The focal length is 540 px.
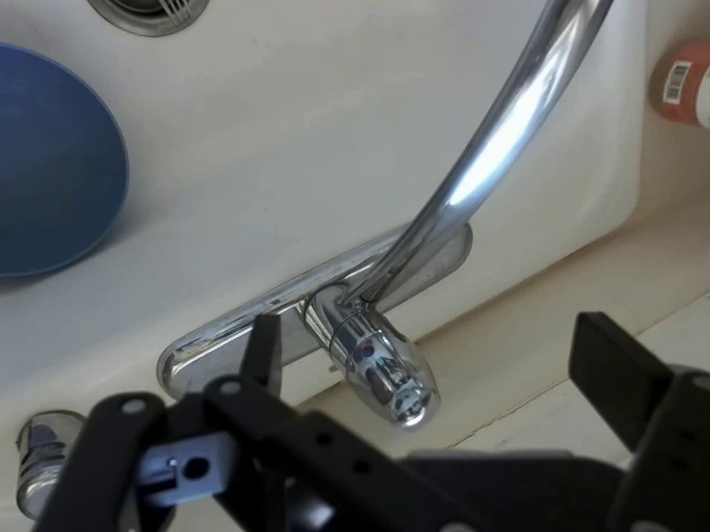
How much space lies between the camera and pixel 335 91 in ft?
1.621

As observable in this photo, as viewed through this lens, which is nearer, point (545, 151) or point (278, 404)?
point (278, 404)

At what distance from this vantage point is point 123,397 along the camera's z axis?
10.6 centimetres

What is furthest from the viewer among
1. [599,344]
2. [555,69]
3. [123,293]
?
[123,293]

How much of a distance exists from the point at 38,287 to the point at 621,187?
487 mm

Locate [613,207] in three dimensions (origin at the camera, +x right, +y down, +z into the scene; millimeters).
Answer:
(224, -51, 486)

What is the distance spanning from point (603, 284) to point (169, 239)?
366 mm

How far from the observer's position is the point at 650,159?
1.593 ft

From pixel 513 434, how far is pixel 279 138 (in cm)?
30.8

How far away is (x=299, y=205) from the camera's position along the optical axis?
0.440 metres

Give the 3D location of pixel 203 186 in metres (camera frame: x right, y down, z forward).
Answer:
(-0.130, -0.068, 0.458)

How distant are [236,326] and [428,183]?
0.190 m

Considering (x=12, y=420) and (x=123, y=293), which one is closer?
(x=12, y=420)

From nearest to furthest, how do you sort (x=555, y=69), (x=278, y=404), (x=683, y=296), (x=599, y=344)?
(x=278, y=404)
(x=599, y=344)
(x=555, y=69)
(x=683, y=296)

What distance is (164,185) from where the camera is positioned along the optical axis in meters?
0.454

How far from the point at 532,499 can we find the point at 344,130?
0.430 meters

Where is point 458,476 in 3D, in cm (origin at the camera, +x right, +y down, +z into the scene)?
(1.7, 3.5, 9.1)

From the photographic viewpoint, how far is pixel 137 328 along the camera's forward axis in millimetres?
355

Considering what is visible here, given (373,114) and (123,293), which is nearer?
(123,293)

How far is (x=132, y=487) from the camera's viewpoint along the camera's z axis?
0.281 feet

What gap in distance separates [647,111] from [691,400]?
41.8 centimetres

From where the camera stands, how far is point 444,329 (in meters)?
0.465

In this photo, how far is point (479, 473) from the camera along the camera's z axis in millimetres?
93
